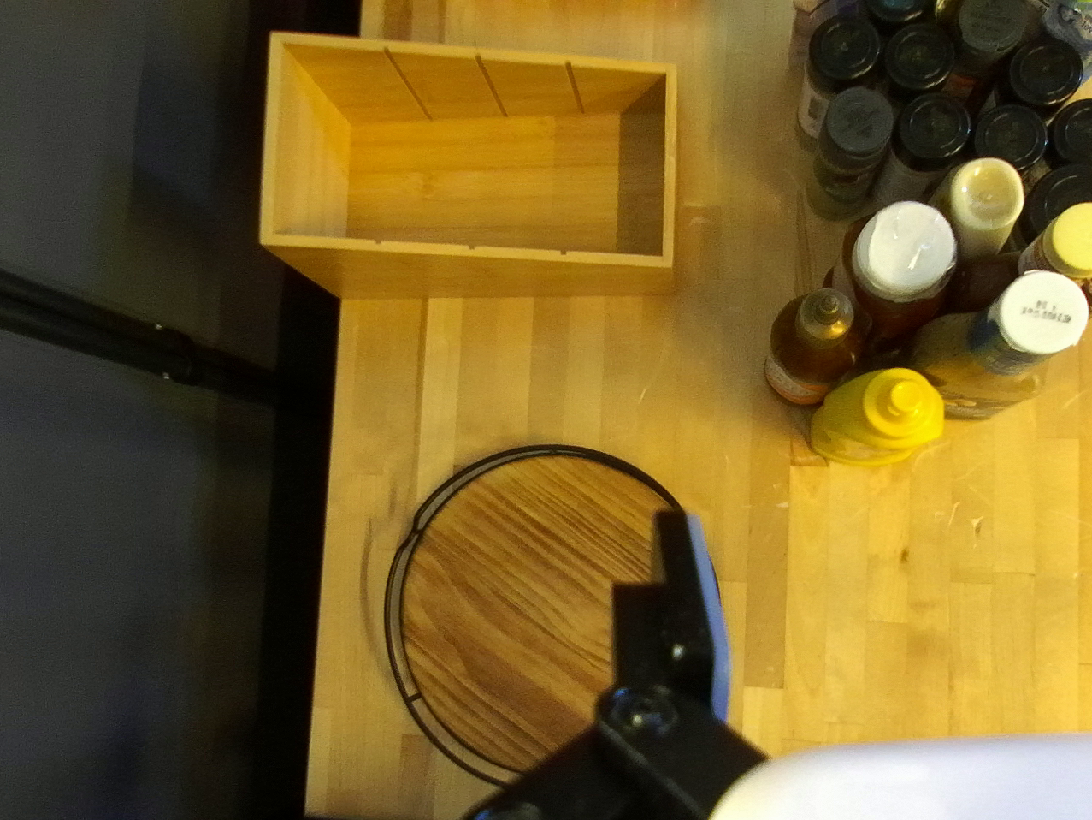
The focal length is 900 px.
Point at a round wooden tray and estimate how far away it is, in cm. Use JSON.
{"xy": [531, 534], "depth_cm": 65.4}
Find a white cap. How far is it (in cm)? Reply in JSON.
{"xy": [907, 242], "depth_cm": 51.1}
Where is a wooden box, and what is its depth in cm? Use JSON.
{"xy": [469, 171], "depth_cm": 70.1}
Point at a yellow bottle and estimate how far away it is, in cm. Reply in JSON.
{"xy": [879, 415], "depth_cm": 51.7}
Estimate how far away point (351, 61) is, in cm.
62.1
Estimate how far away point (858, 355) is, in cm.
57.7
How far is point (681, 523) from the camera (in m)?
0.137
